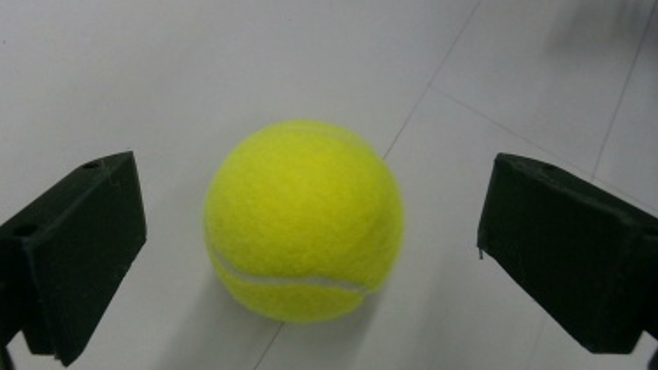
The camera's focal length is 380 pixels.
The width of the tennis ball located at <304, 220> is 0.059 m.
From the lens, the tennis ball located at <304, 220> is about 0.099 m away.
